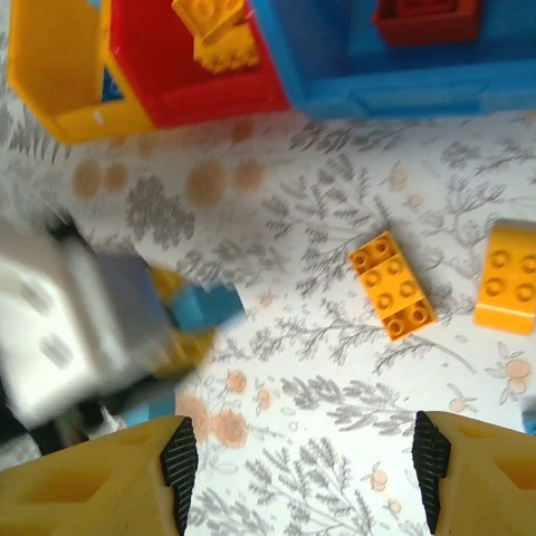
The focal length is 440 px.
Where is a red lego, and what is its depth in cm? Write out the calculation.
Pixel: (438, 27)
Edge pixels: (374, 23), (480, 23)
Apparent size = 480 − 374 = 106 px
True size ≈ 6.2 cm
Depth = focal length × true size ÷ apparent size = 440 × 6.2 ÷ 106 = 25.7 cm
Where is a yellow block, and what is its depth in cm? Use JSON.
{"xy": [517, 250], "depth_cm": 24.3}
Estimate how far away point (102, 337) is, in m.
0.136
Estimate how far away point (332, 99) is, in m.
0.256
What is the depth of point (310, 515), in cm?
31.2
